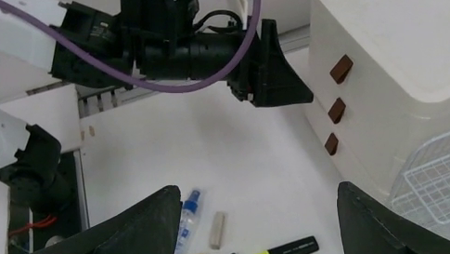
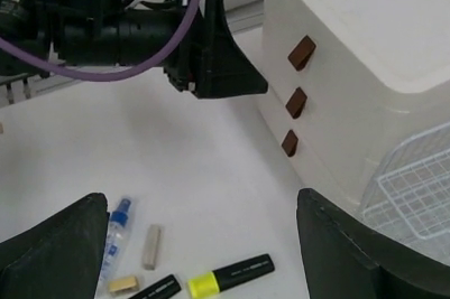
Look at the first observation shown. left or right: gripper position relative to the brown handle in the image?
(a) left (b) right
a
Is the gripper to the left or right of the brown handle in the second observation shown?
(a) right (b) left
b
